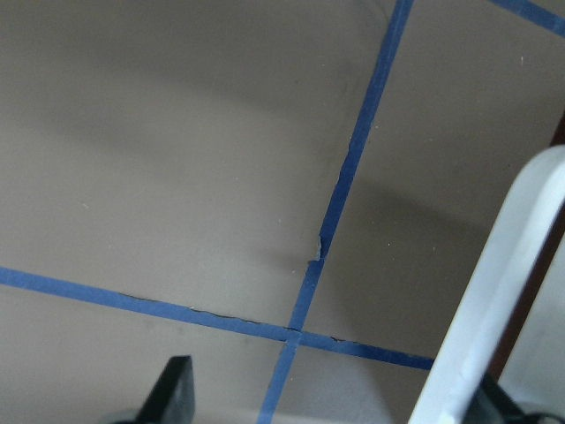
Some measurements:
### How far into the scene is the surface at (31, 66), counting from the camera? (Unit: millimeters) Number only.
213

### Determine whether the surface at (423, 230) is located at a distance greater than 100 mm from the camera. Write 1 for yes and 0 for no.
1

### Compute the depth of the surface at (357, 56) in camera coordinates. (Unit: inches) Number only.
9.6

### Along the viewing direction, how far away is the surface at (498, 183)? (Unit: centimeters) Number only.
28.0

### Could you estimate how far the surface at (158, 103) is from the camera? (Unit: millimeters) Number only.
229

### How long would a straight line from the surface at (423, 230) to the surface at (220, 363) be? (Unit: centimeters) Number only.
16.3

